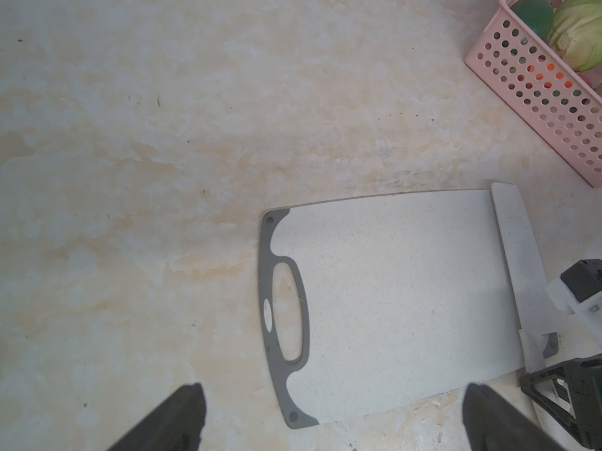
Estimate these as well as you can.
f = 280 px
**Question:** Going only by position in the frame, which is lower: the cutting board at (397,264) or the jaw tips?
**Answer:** the jaw tips

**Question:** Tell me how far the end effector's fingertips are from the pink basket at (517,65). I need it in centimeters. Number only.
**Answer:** 44.1

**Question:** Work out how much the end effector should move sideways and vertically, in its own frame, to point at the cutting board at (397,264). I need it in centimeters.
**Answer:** right by 8.4 and down by 8.4

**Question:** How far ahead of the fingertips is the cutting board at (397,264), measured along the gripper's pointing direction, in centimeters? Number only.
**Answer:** 19.4

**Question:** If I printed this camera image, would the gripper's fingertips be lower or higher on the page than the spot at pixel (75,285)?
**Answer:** lower

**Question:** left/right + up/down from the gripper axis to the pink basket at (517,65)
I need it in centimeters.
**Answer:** right by 25.2 and up by 10.1

